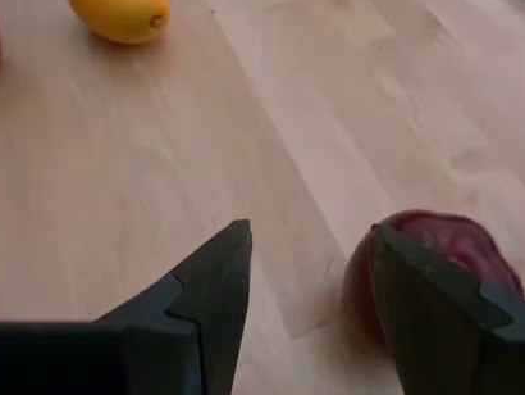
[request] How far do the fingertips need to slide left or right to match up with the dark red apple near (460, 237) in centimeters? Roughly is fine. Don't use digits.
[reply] Seven centimetres to the right
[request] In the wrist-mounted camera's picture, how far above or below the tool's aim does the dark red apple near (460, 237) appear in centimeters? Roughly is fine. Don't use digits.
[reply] Three centimetres down
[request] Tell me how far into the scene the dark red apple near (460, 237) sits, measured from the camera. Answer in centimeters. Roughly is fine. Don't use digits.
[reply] Seventeen centimetres
